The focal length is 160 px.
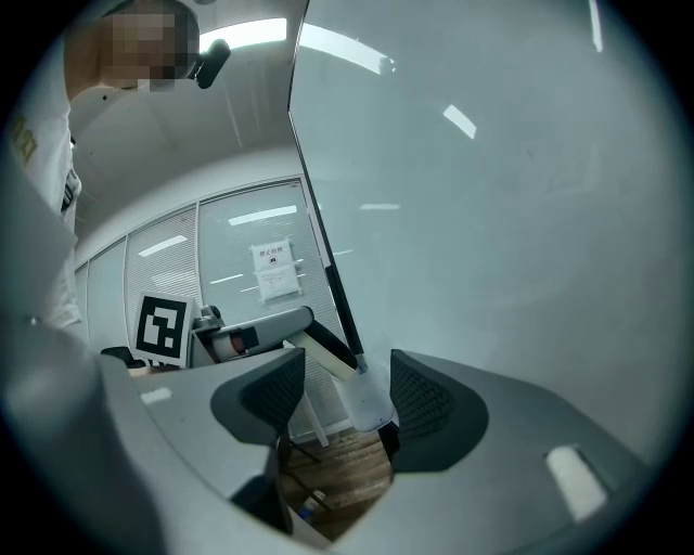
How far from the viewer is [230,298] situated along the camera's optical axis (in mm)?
1121

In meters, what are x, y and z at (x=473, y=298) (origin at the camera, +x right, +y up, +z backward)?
(0.076, -0.015, -0.085)

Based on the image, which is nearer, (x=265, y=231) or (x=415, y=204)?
(x=415, y=204)

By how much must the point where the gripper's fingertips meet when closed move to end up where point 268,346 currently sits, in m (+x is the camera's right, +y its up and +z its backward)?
(-0.071, -0.018, -0.039)

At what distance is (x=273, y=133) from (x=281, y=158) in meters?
0.490

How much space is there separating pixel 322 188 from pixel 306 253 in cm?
110.8

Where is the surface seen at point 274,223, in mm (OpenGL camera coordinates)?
(-630, 438, -1319)

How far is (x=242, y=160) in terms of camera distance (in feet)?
4.438

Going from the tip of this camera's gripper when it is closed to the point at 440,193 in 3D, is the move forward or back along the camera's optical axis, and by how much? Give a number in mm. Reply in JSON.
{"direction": "back", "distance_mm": 19}

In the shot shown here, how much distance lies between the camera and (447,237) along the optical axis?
0.305 feet

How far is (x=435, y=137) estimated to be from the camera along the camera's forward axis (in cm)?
7.5

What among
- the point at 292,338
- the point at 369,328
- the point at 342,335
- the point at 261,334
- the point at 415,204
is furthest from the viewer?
the point at 342,335

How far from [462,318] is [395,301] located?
7.4 cm

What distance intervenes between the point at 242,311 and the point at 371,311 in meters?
1.262

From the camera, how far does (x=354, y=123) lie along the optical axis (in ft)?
0.448

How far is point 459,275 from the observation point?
91 mm

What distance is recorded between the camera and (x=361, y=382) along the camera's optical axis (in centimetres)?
19.3

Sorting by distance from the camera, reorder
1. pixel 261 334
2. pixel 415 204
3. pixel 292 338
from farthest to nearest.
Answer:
pixel 292 338 → pixel 261 334 → pixel 415 204

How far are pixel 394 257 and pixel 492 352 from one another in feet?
0.350

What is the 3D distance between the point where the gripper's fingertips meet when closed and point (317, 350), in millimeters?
85

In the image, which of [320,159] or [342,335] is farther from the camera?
[342,335]

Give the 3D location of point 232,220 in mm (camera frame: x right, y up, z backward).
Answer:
(-1017, 476, -1239)

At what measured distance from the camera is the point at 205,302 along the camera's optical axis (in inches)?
41.95

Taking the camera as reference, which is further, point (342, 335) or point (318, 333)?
point (342, 335)

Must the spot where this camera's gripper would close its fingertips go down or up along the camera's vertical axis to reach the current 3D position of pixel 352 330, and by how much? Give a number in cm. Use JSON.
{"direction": "down", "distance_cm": 4.7}

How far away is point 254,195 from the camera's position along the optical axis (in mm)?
1328

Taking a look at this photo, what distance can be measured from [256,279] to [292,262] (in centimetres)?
31.3
